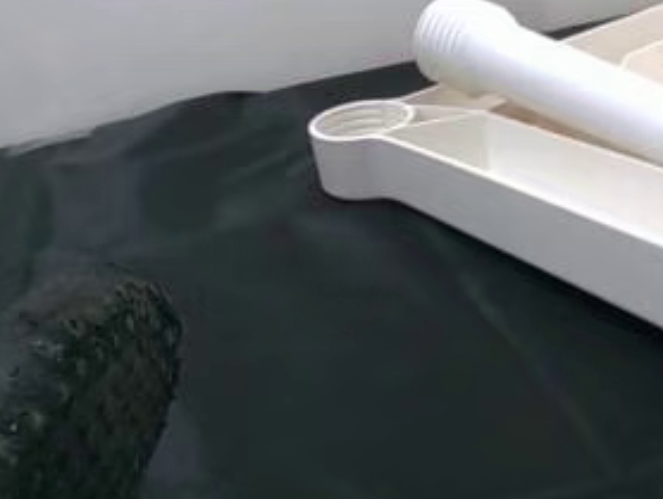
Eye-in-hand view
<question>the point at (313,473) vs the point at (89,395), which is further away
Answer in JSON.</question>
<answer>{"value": "point at (313,473)"}</answer>
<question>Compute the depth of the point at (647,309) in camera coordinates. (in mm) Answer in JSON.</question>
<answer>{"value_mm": 346}</answer>
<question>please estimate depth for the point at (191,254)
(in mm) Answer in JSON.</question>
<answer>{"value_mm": 467}</answer>
